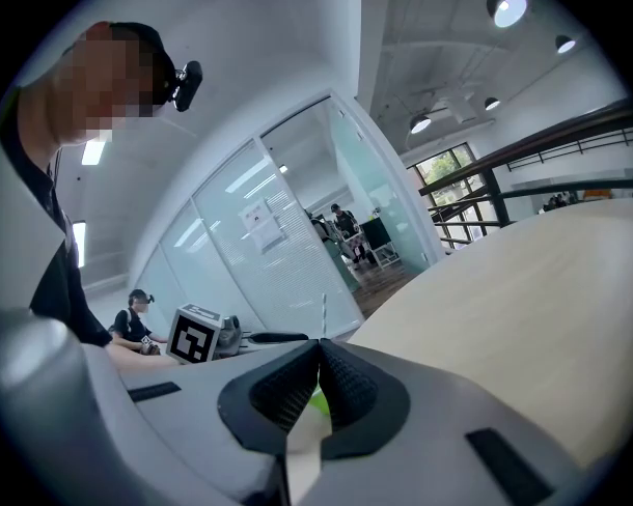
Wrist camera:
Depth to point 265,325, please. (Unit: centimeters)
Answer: Approximately 179.2 cm.
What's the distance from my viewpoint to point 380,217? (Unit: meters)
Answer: It's 2.239 m away.
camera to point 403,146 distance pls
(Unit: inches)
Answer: 143.5 in.
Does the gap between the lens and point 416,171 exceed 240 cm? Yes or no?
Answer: yes
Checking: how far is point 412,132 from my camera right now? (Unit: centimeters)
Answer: Estimated at 275.8 cm.
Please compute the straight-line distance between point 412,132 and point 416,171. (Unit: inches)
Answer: Best guess: 80.1 in.
